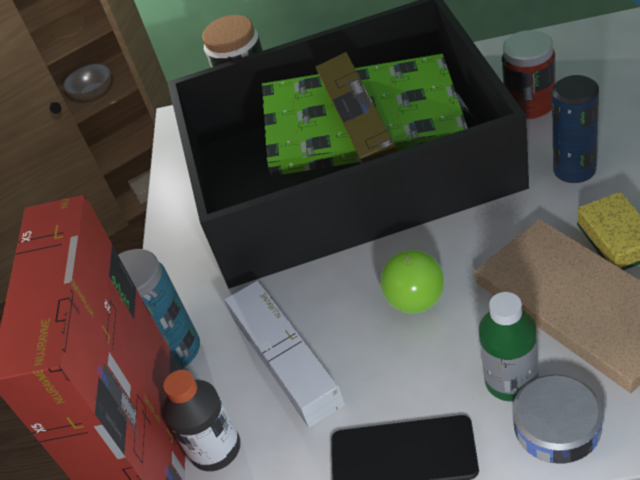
Check: the phone at pixel x=407, y=451 nearer than 200 cm to camera? Write 1 for yes and 0 for no. Answer: 1
Along the viewing direction, how far away is the box at pixel x=285, y=354? I need it in centimeters. Leave out the unit. Answer: 96.8
Range to the jar at pixel x=530, y=71? I need it in centimeters. Leave out the unit. Answer: 113.9
